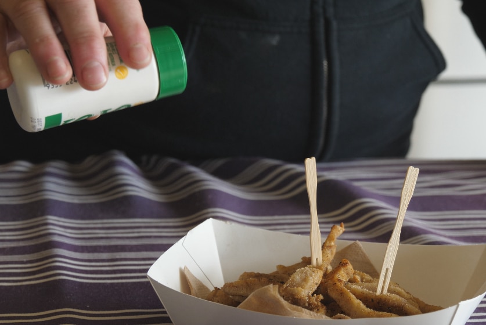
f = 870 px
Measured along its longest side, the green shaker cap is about 4.5 cm.
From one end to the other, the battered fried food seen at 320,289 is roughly 14.2 cm.
